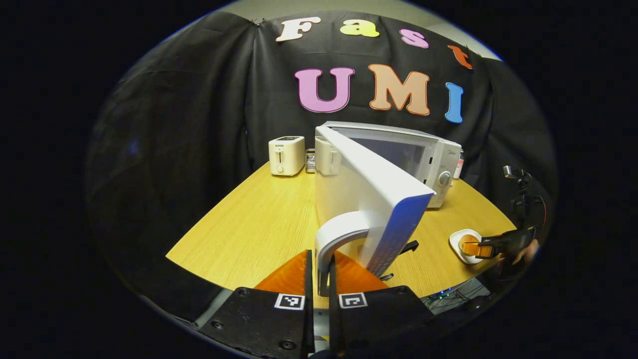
Q1. From this vantage point, how far off is pixel [268, 111]? In centimeters, please. Round it.
A1. 72

Q2. Who is nearer to the camera, pixel [383, 129] or pixel [418, 221]?
A2. pixel [418, 221]

Q3. Report the depth difference of pixel [439, 127] with respect to pixel [394, 195]. In centimeters, please. Round it.
A3. 56

Q4. How far is pixel [379, 150] from me, looking through this camera? In centimeters, please. Round it.
A4. 40

Q5. How far is pixel [205, 207] from where the picture was taken? In centimeters, please. Round it.
A5. 52

